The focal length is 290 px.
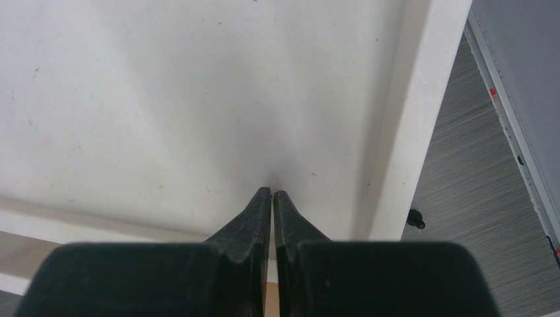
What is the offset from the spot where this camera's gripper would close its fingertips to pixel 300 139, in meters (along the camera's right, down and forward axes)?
(0.016, -0.030, 0.005)

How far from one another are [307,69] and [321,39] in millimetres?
15

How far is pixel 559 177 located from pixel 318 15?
0.43 m

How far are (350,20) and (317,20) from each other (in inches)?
0.64

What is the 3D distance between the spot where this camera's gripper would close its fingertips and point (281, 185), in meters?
0.01

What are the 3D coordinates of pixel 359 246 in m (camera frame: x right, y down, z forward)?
(0.010, 0.010, 0.034)

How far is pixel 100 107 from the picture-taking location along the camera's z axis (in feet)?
0.53

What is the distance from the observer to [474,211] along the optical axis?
0.38 metres

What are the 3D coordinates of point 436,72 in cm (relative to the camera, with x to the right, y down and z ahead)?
(6.9, -3.8, 12.2)

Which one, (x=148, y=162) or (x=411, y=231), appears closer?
(x=148, y=162)

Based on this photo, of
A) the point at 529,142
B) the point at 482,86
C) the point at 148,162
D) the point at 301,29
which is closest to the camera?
the point at 301,29

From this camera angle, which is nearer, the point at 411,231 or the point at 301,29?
the point at 301,29

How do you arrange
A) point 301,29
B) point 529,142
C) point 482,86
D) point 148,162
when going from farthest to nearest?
point 529,142 > point 482,86 > point 148,162 > point 301,29

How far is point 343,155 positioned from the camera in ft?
0.51

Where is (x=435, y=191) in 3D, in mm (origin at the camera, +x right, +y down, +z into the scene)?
(211, 39, 377)

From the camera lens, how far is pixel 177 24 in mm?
147

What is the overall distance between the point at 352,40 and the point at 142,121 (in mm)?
120

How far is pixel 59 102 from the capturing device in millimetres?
162

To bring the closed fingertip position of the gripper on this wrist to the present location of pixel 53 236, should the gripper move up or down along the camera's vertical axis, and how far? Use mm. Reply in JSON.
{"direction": "down", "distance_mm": 26}

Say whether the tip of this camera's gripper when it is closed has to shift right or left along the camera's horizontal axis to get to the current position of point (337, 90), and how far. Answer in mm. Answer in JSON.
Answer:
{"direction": "right", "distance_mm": 34}

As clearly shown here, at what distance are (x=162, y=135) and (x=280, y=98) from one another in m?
0.07

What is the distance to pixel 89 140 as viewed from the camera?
0.17 metres

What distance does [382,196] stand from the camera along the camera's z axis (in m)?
0.14

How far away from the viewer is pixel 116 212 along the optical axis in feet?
0.56

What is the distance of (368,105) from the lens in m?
0.15

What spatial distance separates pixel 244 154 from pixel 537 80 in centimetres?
37.3
